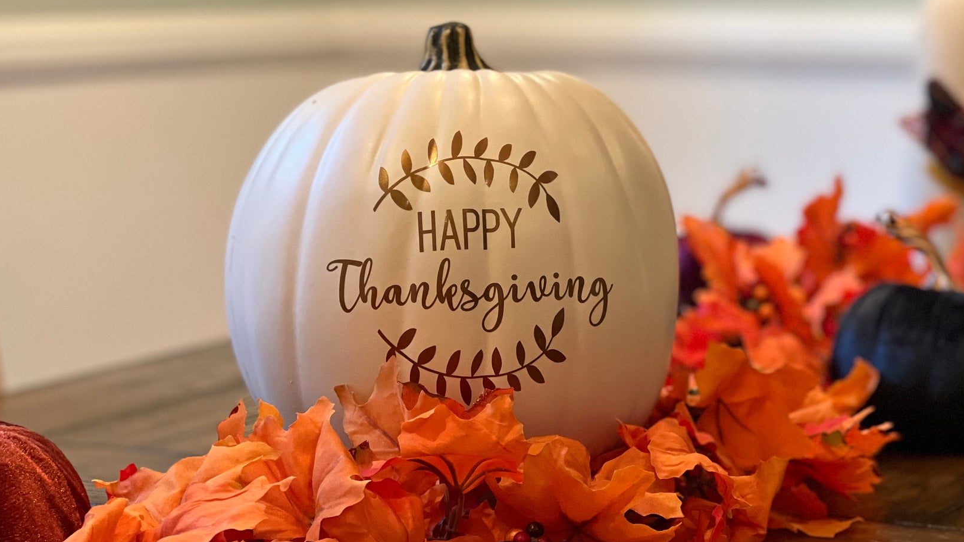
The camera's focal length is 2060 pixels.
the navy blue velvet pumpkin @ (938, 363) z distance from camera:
51.1in.
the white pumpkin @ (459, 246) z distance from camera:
41.9in.
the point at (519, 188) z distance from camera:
42.5in.
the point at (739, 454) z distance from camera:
44.3in.
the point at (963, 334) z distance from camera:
51.3in.
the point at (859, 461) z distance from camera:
46.2in.
